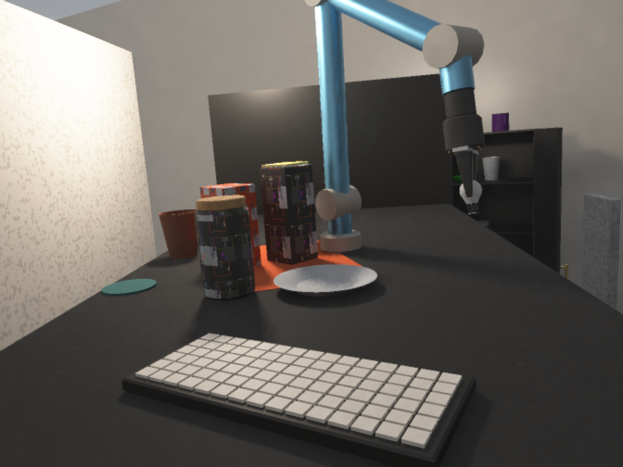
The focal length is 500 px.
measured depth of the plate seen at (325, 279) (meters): 0.820
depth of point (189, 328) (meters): 0.645
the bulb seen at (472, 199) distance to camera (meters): 0.799
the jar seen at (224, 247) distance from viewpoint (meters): 0.731
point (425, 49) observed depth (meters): 0.803
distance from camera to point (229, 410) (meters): 0.416
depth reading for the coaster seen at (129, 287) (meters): 0.851
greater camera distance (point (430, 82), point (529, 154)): point (529, 154)
